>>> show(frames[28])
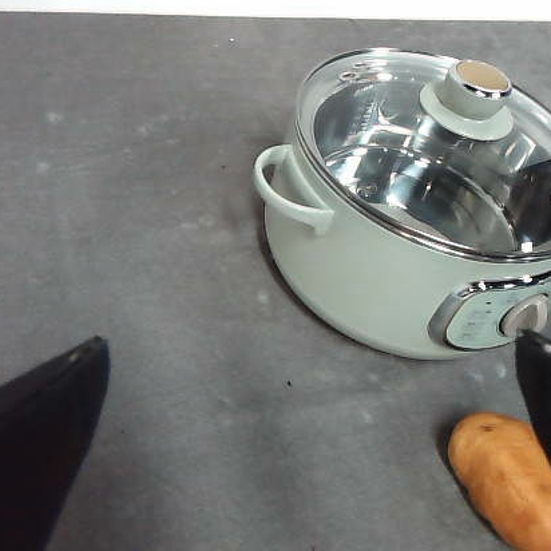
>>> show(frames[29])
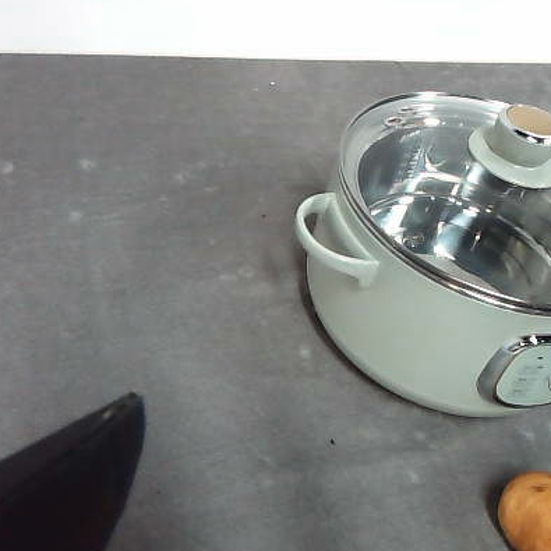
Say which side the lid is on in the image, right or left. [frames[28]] right
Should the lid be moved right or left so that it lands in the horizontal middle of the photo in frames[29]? left
